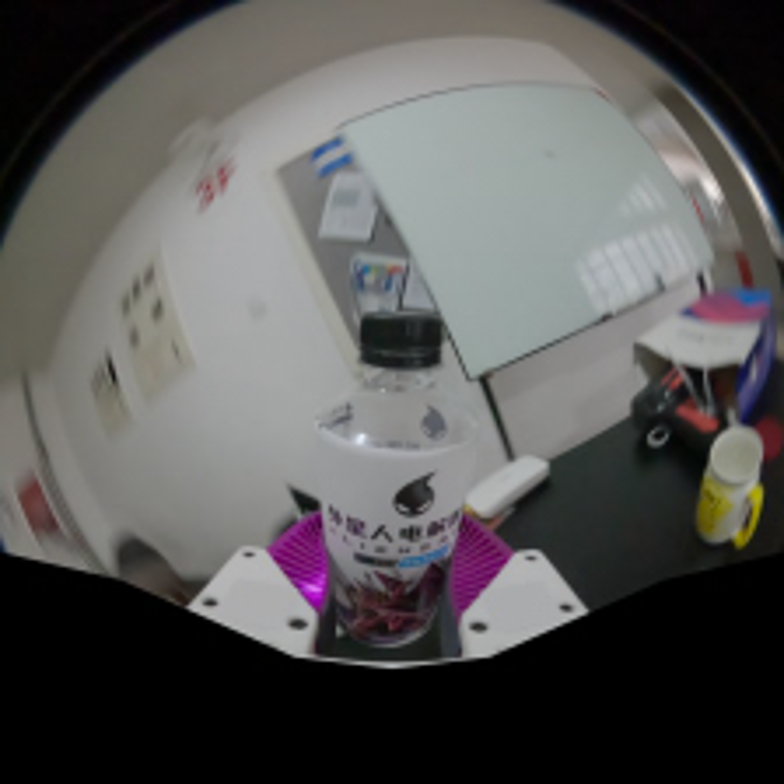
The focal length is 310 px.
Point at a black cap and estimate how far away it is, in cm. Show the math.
Location: (404, 337)
Endpoints: (402, 313), (402, 365)
Size in the image = 365 − 313 = 52 px
True size ≈ 1.6 cm
Depth = focal length × true size / size in the image = 310 × 1.6 / 52 = 9.5 cm
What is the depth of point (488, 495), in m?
0.40
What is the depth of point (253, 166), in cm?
102.7
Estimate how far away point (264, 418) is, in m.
1.29
